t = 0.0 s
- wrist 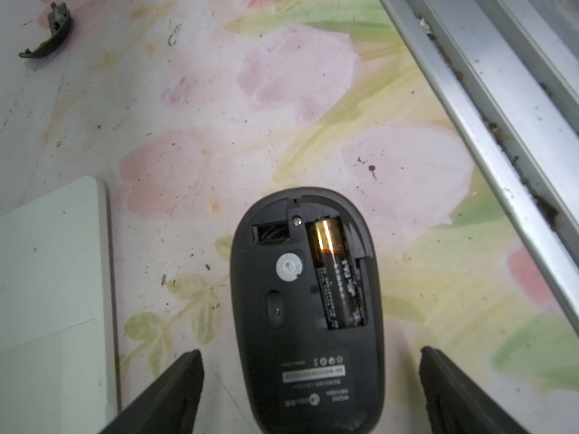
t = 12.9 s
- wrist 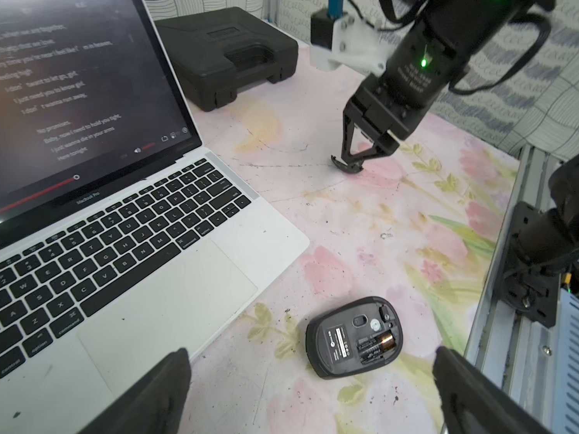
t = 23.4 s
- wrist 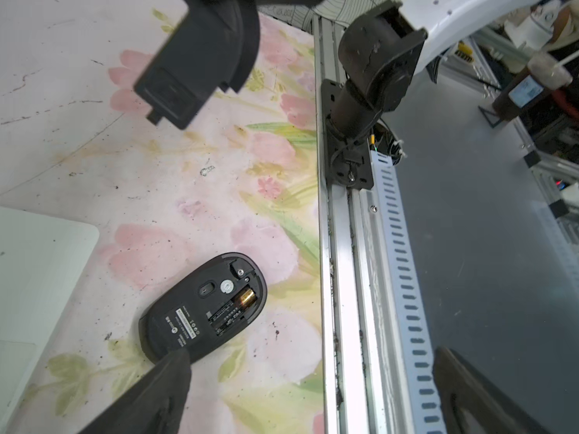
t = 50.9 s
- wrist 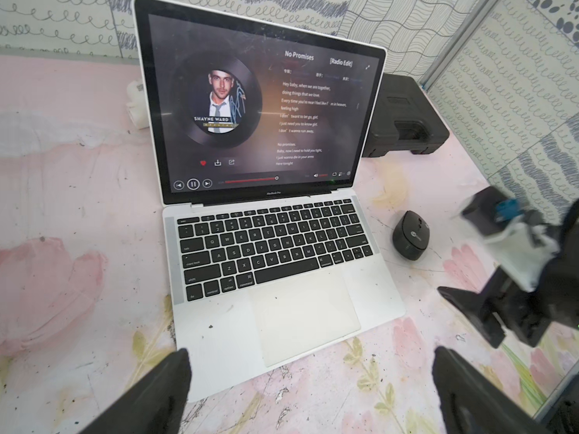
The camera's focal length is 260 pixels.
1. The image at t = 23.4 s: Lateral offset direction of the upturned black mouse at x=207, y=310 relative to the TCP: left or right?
Left
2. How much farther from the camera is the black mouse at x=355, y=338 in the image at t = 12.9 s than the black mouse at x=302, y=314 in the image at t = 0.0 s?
148 mm
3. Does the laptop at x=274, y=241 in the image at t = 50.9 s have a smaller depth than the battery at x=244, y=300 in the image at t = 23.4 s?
Nope
